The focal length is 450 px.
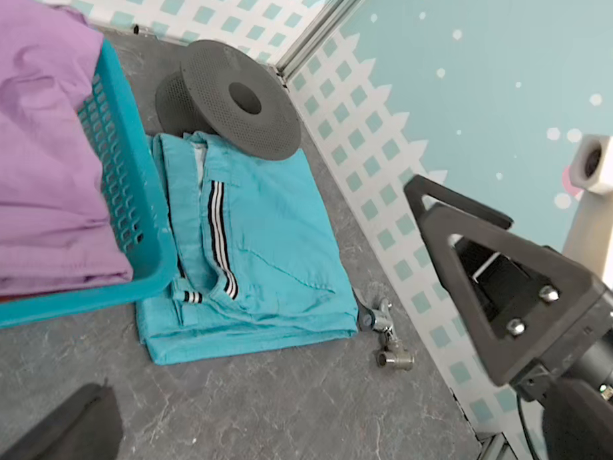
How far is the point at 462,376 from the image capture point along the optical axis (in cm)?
75.8

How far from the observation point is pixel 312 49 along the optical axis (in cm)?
88.0

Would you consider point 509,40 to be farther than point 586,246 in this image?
Yes

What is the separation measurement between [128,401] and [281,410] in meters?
0.159

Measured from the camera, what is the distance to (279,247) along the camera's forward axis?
569 mm

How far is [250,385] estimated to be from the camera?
48.2cm

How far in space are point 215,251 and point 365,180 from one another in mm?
415

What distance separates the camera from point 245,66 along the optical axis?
652 millimetres

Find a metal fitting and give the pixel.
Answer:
(384, 331)

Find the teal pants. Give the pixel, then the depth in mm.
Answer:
[273, 248], 561 mm

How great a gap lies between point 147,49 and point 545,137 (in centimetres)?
59.6

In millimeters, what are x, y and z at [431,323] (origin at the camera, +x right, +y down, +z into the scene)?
(214, 143, 782)

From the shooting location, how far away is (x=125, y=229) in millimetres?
380

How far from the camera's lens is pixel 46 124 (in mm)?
341

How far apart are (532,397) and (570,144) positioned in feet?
1.720

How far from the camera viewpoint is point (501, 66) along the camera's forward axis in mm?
669

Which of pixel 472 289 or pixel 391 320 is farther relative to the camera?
pixel 391 320

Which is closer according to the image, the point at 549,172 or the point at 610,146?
the point at 610,146

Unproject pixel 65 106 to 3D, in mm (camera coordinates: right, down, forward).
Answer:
(-197, -96, 362)
